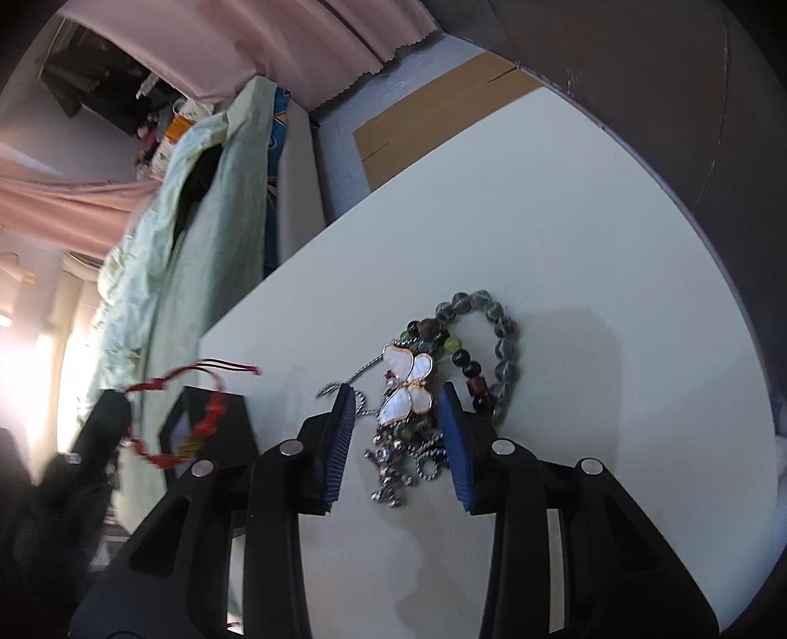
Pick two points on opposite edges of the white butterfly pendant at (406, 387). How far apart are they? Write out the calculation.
Real size: about 3.4 cm
Endpoints: (404, 419), (409, 350)
Apparent size = sqrt((409 - 404)^2 + (419 - 350)^2) = 69 px
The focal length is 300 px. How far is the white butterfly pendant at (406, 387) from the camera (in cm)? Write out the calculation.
Distance = focal length * real size / apparent size = 300 * 3.4 / 69 = 14.8 cm
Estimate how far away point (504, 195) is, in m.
0.151
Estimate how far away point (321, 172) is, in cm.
114.9
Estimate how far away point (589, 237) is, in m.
0.119
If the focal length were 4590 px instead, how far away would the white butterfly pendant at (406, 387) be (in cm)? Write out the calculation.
Distance = focal length * real size / apparent size = 4590 * 3.4 / 69 = 226.2 cm
